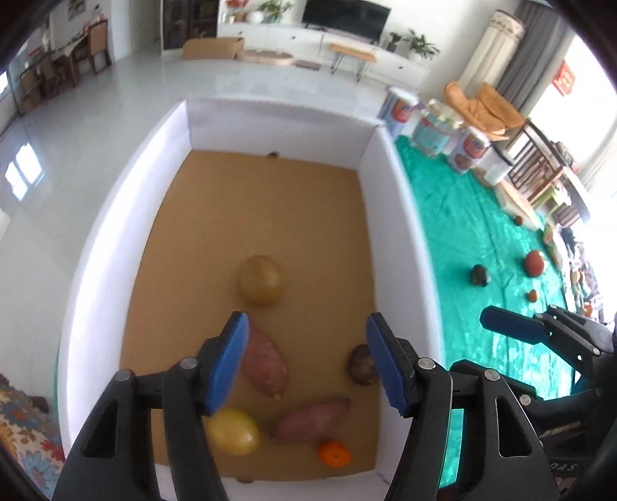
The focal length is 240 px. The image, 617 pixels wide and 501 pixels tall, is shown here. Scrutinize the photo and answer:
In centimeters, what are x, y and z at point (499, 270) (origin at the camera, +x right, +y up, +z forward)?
(38.4, -3.0, 35.6)

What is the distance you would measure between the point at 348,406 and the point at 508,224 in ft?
1.916

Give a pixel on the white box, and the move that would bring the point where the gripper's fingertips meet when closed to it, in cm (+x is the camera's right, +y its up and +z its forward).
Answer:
(401, 239), offset (9.6, 5.0, 9.3)

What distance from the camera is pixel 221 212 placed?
0.917ft

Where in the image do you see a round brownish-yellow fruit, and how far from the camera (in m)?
(262, 279), 0.224 m

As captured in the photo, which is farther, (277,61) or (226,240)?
(277,61)

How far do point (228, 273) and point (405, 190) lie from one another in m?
0.210

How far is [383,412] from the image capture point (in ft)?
0.654

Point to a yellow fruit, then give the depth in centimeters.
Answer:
(233, 432), 14.4 centimeters

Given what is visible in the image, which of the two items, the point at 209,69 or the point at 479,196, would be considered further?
the point at 209,69

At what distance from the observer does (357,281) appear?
0.276 metres

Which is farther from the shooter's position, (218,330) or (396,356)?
(218,330)

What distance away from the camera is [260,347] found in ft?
0.640

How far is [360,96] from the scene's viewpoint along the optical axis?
66.66 inches

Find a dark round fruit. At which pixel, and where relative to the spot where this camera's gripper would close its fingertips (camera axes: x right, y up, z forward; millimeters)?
(361, 364), offset (54, -71, 77)

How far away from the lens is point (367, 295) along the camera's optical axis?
270mm

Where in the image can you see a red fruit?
(535, 262)

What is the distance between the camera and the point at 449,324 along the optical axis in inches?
11.04

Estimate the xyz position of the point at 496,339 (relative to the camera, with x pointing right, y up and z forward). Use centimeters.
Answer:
(31.7, -14.0, 28.3)

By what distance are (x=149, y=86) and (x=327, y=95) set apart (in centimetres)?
162.1

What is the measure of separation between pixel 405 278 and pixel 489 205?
458 mm

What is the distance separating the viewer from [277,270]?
0.238m
